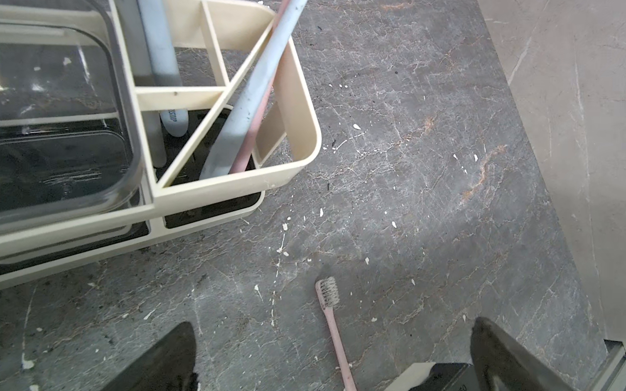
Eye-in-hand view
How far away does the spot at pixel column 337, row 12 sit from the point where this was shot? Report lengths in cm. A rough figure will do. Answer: Depth: 33 centimetres.
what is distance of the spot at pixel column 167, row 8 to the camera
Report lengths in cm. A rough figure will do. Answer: Its depth is about 12 centimetres.
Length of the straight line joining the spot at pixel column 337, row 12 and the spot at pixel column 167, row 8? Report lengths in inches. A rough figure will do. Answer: roughly 10 inches
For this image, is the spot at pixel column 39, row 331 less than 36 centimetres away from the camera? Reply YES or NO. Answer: YES
